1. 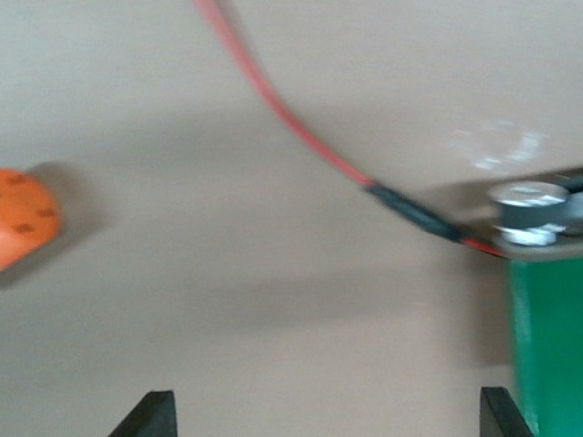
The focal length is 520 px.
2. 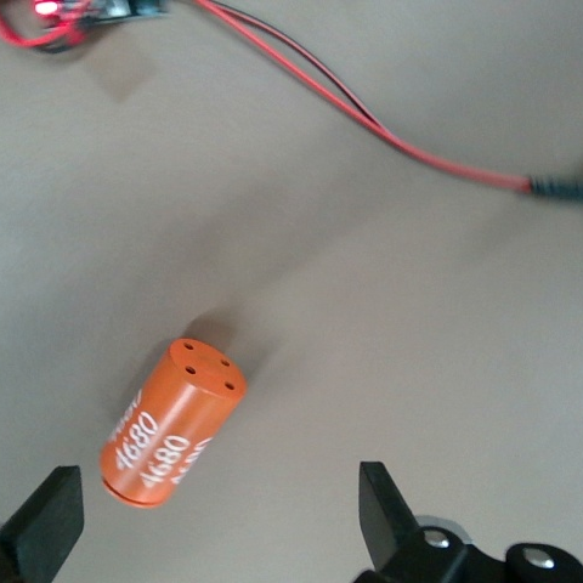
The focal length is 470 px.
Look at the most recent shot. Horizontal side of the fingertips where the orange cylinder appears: left
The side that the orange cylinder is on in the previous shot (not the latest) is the left.
